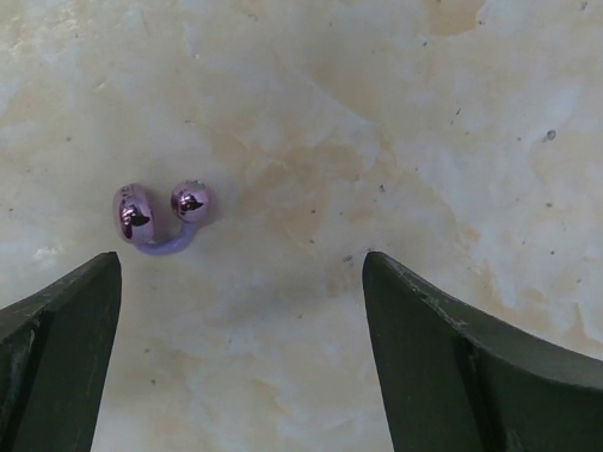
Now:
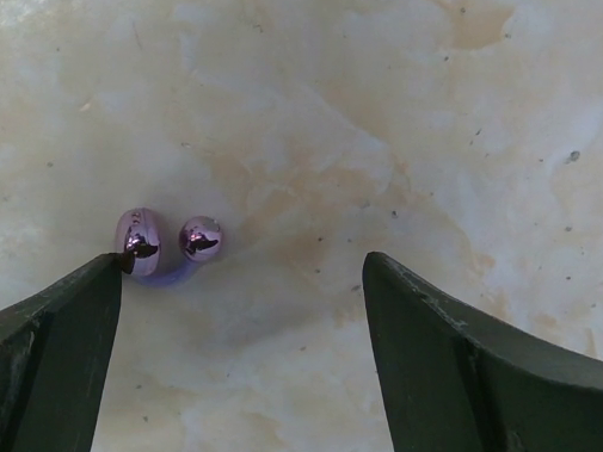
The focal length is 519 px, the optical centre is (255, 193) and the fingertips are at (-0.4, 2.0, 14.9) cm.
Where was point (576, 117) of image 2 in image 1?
[550, 98]
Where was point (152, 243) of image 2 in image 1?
[145, 214]
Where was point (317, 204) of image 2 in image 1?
[309, 178]
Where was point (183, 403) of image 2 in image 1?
[188, 368]
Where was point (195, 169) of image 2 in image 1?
[197, 144]
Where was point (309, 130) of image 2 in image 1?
[301, 109]
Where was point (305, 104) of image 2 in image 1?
[296, 85]
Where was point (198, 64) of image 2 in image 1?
[200, 49]
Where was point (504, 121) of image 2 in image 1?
[482, 102]
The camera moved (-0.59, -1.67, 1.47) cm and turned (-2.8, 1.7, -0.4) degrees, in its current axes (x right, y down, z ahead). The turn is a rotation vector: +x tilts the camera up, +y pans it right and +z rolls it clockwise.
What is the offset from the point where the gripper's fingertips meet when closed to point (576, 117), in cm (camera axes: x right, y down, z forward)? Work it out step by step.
In image 1: (550, 98)
Lens distortion: small
Without the rotation = (550, 98) rotated by (2.8, -1.7, 0.4) degrees = (534, 75)
Shift in x = 534 - 576 = -42 px
Pixels from centre = 534 - 255 = 279 px
Depth = (focal length · move right - pixels from centre · move ahead) / shift = (519 · (-0.59) - 279 · 1.47) / (-42) = (-306.21 - 410.13) / (-42) = -716.34 / (-42) = 17.1 cm
Right of the camera = (x - centre x) · depth / focal length = (576 - 255) · 17.1 / 519 = 10.6 cm
Down from the camera = (y - centre y) · depth / focal length = (117 - 193) · 17.1 / 519 = -2.5 cm
From the fingertips = (right, down, depth) - fingertips = (10.6, -2.5, 17.1) - (-0.4, 2.0, 14.9) = (11.0, -4.5, 2.2) cm
If I closed now, would that point be between the fingertips? no
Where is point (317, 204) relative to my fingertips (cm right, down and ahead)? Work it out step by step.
In image 1: (309, 178)
Lens distortion: small
Without the rotation = (309, 178) rotated by (2.8, -1.7, 0.4) degrees = (294, 153)
Shift in y = 153 - 204 = -51 px
Pixels from centre = 153 - 193 = -40 px
Depth = (focal length · move down - pixels from centre · move ahead) / shift = (519 · (-1.67) - (-40) · 1.47) / (-51) = (-866.73 - (-58.8)) / (-51) = -807.93 / (-51) = 15.8 cm
Right of the camera = (x - centre x) · depth / focal length = (317 - 255) · 15.8 / 519 = 1.9 cm
Down from the camera = (y - centre y) · depth / focal length = (204 - 193) · 15.8 / 519 = 0.3 cm
From the fingertips = (right, down, depth) - fingertips = (1.9, 0.3, 15.8) - (-0.4, 2.0, 14.9) = (2.3, -1.7, 0.9) cm
If I closed now, would that point be between the fingertips? no
